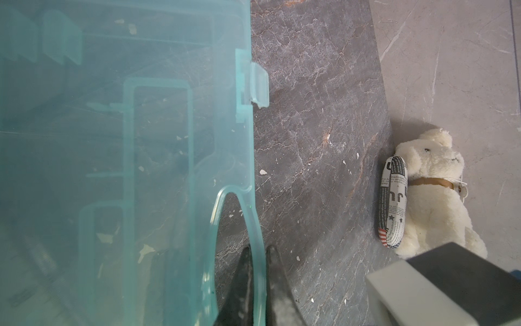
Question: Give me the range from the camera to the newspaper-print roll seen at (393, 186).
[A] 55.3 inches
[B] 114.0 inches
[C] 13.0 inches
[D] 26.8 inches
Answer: [C]

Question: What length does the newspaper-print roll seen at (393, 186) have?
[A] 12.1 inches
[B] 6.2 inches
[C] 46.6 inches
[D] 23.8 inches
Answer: [B]

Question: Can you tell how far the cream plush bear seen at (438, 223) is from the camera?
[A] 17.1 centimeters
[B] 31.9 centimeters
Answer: [B]

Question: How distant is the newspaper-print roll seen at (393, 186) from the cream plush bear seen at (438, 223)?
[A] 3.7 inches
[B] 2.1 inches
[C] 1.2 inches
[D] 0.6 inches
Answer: [A]

